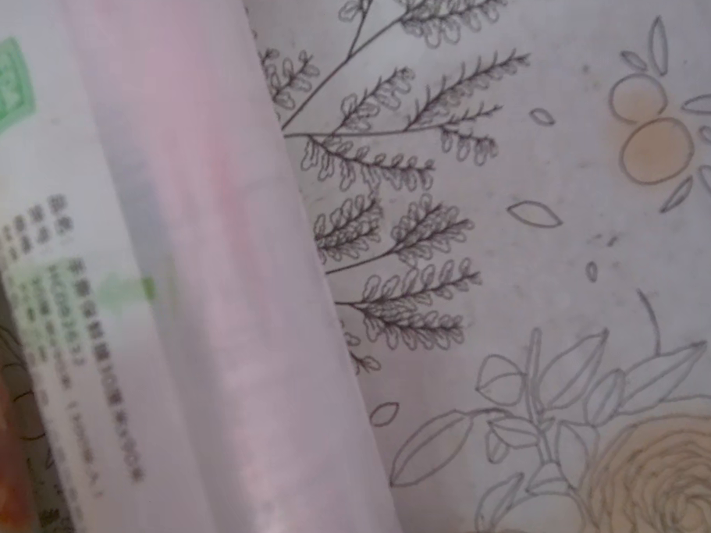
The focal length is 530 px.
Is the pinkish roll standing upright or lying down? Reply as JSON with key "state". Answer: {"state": "lying down"}
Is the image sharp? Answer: No, the image is soft and blurry, especially on the printed label.
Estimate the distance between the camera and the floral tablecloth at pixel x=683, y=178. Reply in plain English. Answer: Its depth is about 4.2 inches.
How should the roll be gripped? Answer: Grip it gently across its width so the jaws close on both long sides without tearing the wrapping.
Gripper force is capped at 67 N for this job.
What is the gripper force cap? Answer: The gripper force cap is 67 N.
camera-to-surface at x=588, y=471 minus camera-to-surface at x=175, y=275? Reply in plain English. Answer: 1.3 inches, approximately.
